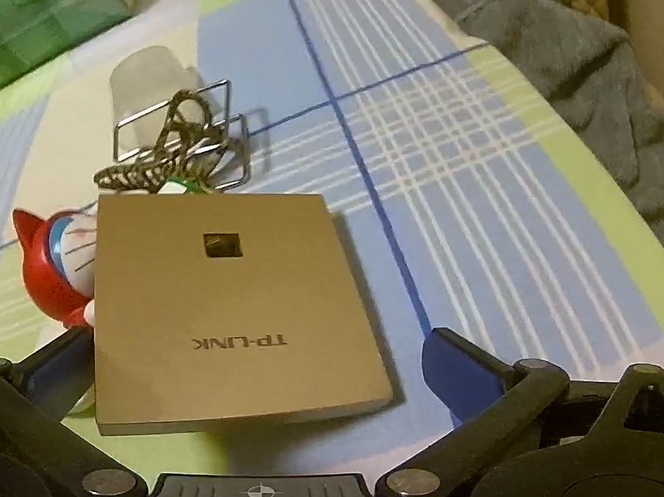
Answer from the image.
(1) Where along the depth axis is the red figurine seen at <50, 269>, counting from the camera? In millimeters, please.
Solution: 176 millimeters
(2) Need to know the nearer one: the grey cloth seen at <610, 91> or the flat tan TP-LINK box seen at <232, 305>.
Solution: the flat tan TP-LINK box
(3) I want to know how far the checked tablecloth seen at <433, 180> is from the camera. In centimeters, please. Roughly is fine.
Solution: 21 centimeters
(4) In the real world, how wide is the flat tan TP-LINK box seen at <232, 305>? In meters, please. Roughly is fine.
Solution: 0.08 meters
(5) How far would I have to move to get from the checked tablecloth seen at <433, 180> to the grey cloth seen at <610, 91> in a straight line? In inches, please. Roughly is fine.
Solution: 18 inches
